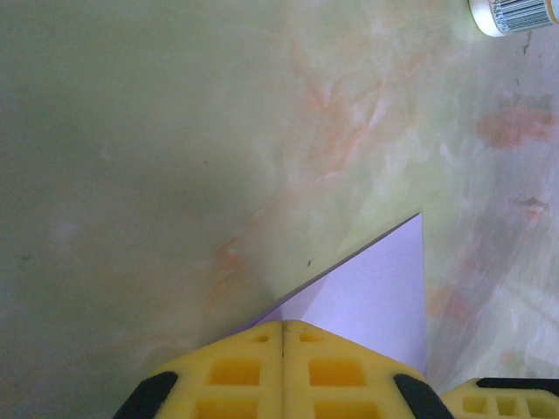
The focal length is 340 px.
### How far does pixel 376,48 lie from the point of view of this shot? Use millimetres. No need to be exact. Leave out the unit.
105

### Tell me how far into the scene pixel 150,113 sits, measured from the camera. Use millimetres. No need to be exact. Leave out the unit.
66

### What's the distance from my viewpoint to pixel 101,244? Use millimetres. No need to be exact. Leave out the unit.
63

